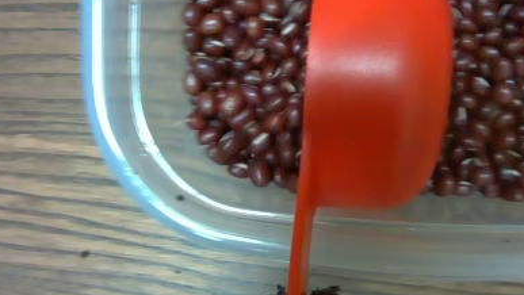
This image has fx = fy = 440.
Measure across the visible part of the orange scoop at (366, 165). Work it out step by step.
Actual span ≈ 3.0 cm
Edge pixels: (302, 160), (430, 171)
Span in pixels = √((430 − 302)² + (171 − 160)²) = 128 px
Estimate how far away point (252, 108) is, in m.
0.133
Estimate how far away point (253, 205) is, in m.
0.173
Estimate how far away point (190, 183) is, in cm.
17.3
